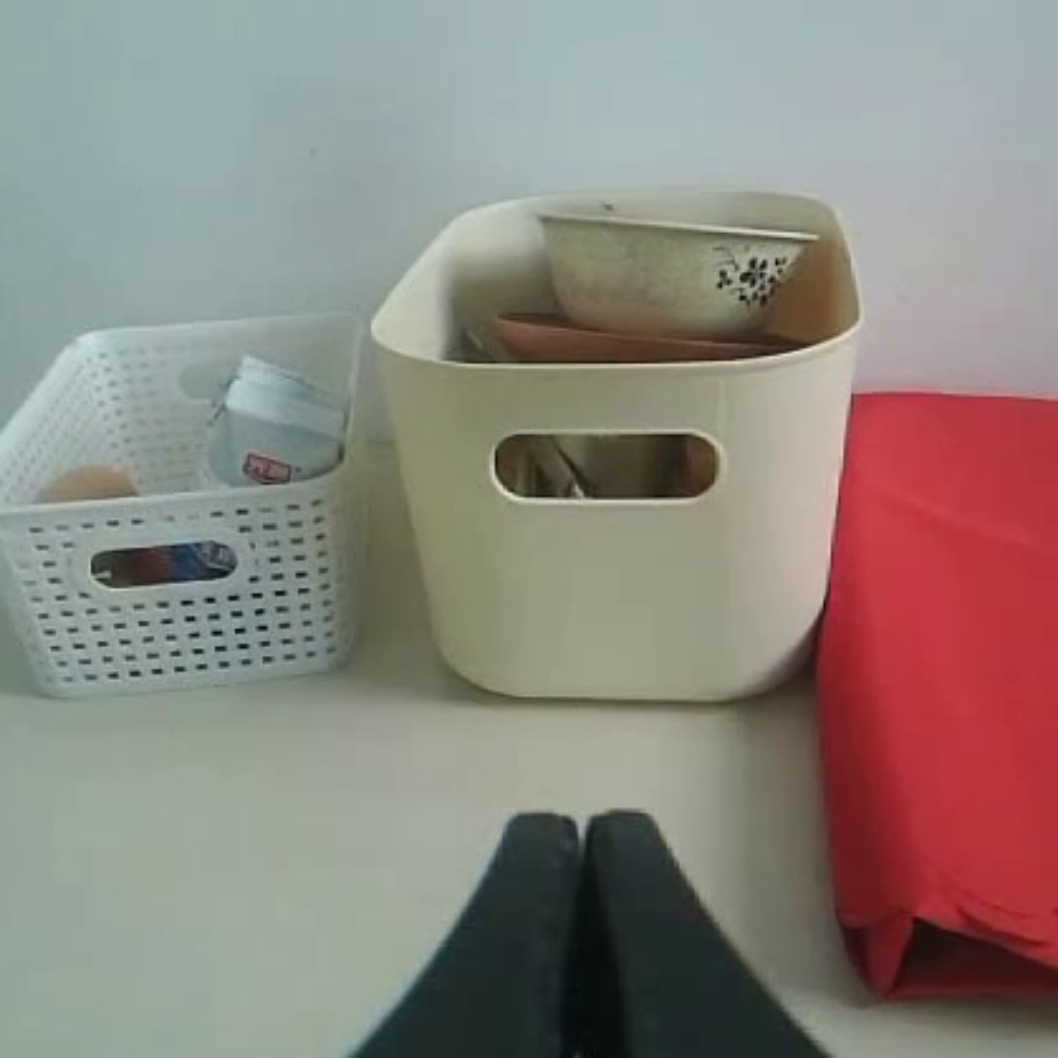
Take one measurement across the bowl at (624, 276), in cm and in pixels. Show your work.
Real size ≈ 9.9 cm
Edge pixels: (551, 268), (778, 289)
Size in pixels = sqrt((778 - 551)^2 + (289 - 268)^2) = 228 px
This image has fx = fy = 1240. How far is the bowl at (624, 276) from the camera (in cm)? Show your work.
Depth = focal length * real size / size in pixels = 1240 * 9.9 / 228 = 53.8 cm
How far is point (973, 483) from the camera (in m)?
0.584
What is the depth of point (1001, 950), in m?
0.359
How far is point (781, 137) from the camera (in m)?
0.619
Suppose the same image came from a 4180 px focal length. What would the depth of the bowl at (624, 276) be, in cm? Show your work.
Depth = focal length * real size / size in pixels = 4180 * 9.9 / 228 = 181.5 cm
